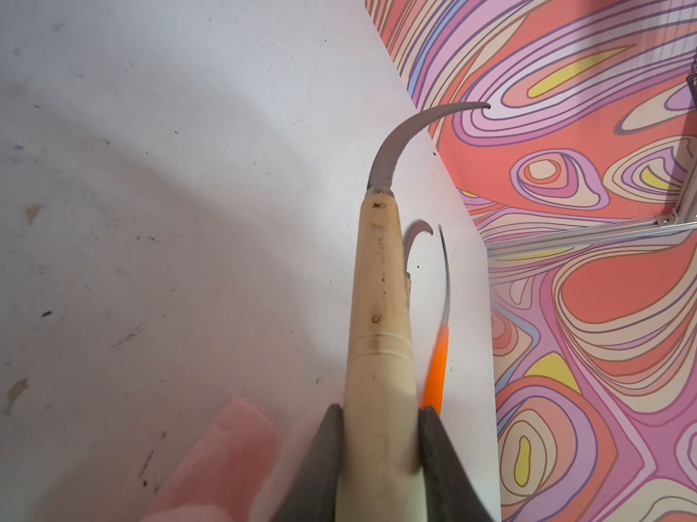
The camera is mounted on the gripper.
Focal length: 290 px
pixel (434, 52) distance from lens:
45.8 cm
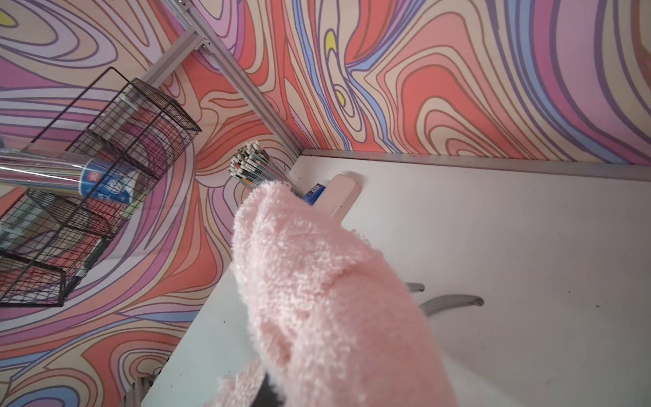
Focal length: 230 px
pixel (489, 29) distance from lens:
26.0 cm
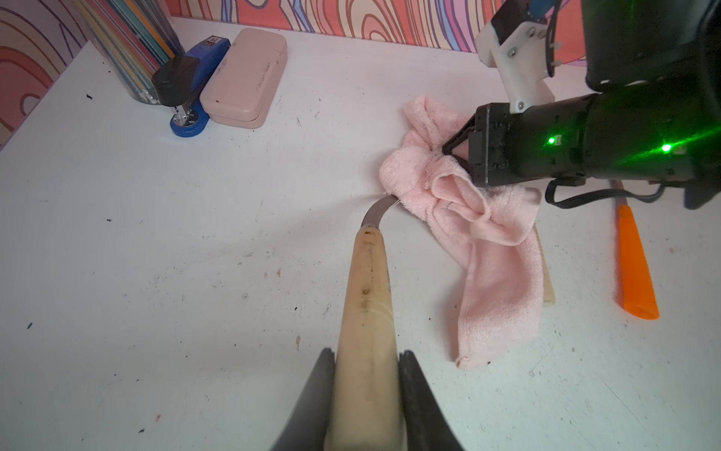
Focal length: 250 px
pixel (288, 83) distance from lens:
37.6 cm
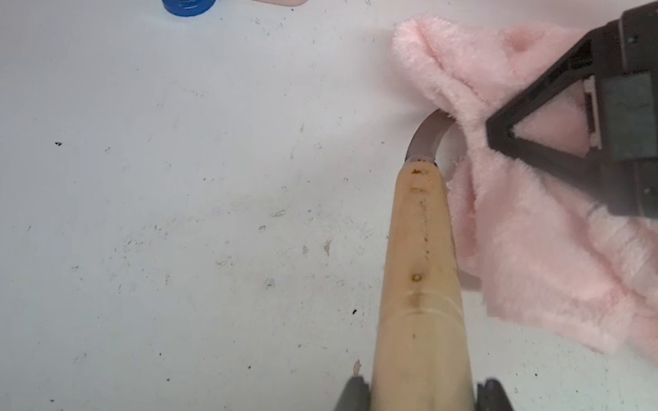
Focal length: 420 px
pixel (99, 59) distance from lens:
31.7 cm
